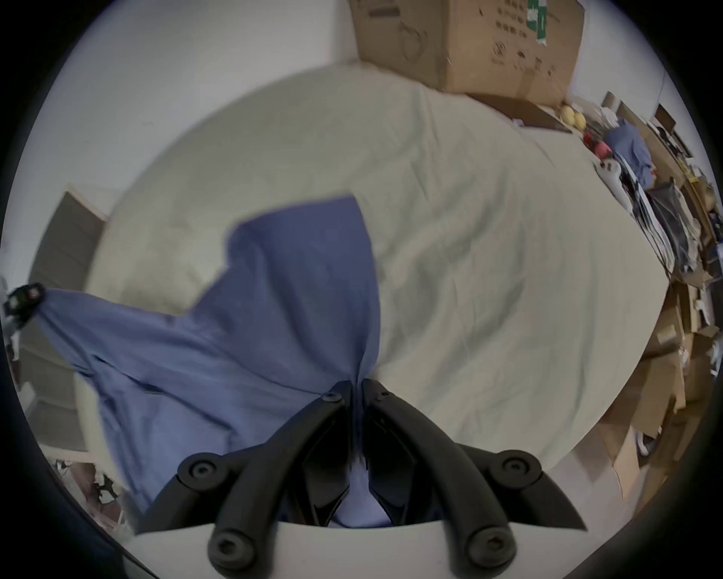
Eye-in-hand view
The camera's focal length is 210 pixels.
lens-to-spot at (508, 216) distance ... 184 millimeters
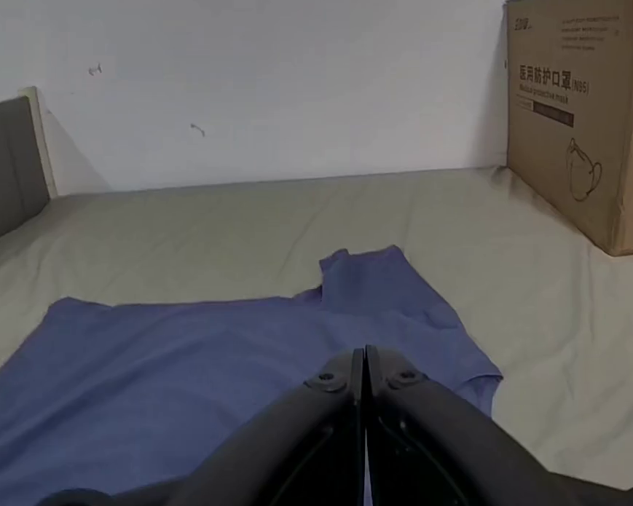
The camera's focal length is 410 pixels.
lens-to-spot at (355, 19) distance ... 985 millimeters
